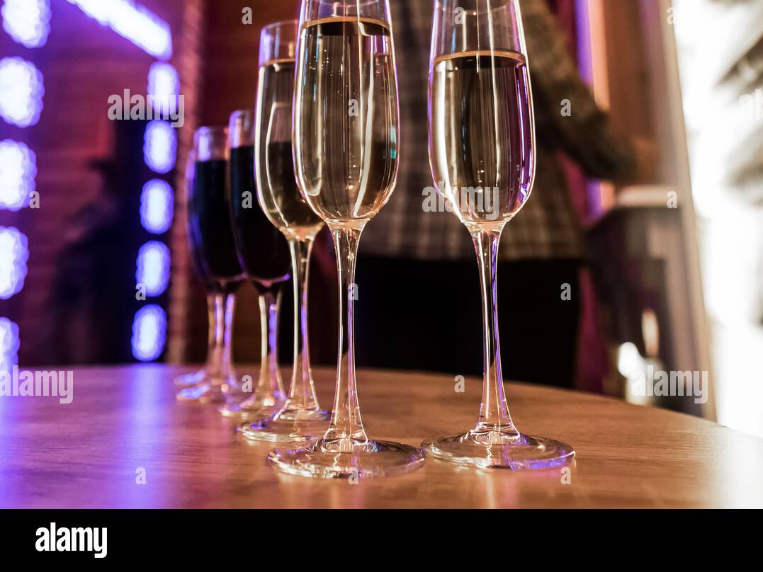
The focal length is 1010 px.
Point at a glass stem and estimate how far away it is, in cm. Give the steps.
Location: (346, 369)
Opposite edges: (346, 452), (347, 229)
Apparent span = sqrt((347 - 346)^2 + (452 - 229)^2) = 223 px
Real span ≈ 10.6 cm
Distance = focal length * real span / apparent span = 1010 * 10.6 / 223 = 48.0 cm
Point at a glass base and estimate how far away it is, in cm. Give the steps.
Location: (347, 461)
Opposite edges: (270, 459), (423, 458)
Apparent span = sqrt((423 - 270)^2 + (459 - 458)^2) = 153 px
Real span ≈ 6.9 cm
Distance = focal length * real span / apparent span = 1010 * 6.9 / 153 = 45.5 cm
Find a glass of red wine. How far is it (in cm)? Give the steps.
Location: (256, 263)
Opposite edges: (242, 109), (270, 413)
Apparent span = sqrt((270 - 242)^2 + (413 - 109)^2) = 305 px
Real span ≈ 18.9 cm
Distance = focal length * real span / apparent span = 1010 * 18.9 / 305 = 62.6 cm
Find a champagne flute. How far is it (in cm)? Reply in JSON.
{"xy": [346, 186], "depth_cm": 47.5}
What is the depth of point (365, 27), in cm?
49.4
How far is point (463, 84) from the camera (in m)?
0.497
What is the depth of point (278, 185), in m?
0.559
